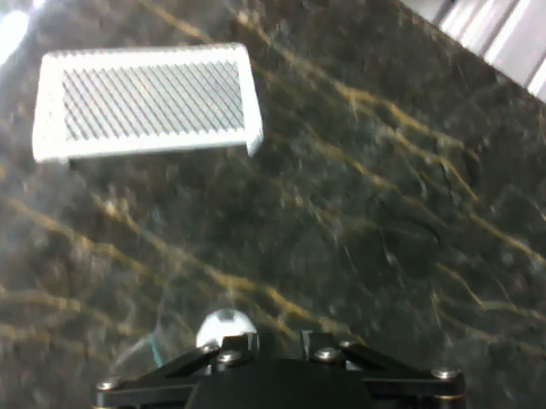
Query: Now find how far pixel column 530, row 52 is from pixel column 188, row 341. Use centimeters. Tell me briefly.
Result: It's about 30.2 centimetres.
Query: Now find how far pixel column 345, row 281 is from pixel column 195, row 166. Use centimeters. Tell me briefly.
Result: It's about 12.0 centimetres.
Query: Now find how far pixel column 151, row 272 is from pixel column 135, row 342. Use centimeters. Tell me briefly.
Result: It's about 4.3 centimetres.
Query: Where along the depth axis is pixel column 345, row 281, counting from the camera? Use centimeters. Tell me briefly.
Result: Pixel column 345, row 281 sits about 33.0 centimetres away.
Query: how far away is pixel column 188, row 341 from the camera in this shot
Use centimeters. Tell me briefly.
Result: Looks like 31.6 centimetres.
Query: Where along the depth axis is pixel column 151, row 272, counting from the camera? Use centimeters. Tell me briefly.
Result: Approximately 31.5 centimetres.
